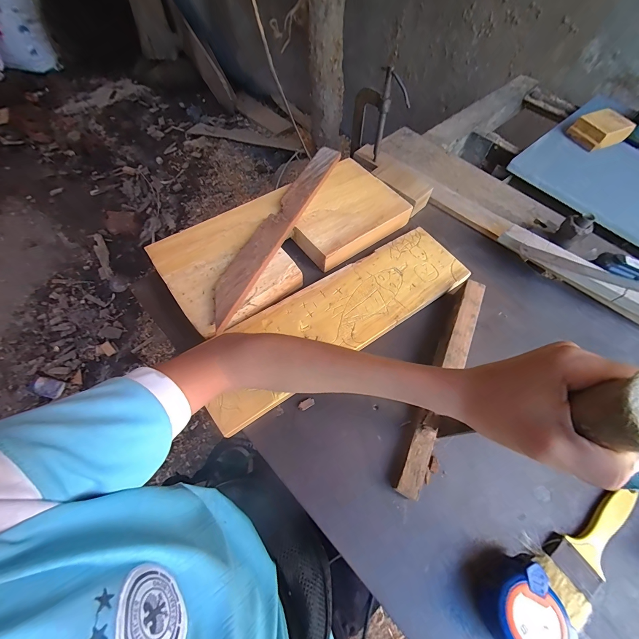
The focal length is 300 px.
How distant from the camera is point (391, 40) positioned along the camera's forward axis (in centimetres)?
114.9

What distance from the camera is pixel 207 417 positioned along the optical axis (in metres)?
1.05

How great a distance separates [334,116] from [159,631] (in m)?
1.51

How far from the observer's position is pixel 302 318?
396 mm

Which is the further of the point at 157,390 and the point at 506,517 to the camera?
the point at 506,517

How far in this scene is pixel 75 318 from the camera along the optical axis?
1.20m

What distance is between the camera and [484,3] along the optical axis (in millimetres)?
957

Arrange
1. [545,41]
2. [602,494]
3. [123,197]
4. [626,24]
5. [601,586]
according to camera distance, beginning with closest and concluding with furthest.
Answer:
[601,586] → [602,494] → [626,24] → [545,41] → [123,197]

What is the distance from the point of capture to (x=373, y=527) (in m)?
0.31

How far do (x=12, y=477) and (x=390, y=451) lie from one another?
31.2 cm

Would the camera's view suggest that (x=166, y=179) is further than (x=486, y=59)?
Yes

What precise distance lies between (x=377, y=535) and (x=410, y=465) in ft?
0.25

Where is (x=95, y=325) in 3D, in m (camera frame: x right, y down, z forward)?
(-0.890, 0.023, 1.183)

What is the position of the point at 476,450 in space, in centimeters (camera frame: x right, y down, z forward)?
(18.3, 15.3, 34.8)

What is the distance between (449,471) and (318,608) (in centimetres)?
21.0

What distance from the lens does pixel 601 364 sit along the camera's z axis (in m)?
0.16

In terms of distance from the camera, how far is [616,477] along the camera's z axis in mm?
148

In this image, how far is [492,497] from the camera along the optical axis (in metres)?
0.32

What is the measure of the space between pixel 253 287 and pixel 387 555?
0.33 metres

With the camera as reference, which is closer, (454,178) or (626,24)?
(454,178)

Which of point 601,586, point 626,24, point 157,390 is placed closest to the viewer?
point 157,390

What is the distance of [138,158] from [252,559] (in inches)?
76.79

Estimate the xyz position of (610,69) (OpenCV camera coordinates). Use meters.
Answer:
(0.863, -0.740, 0.884)
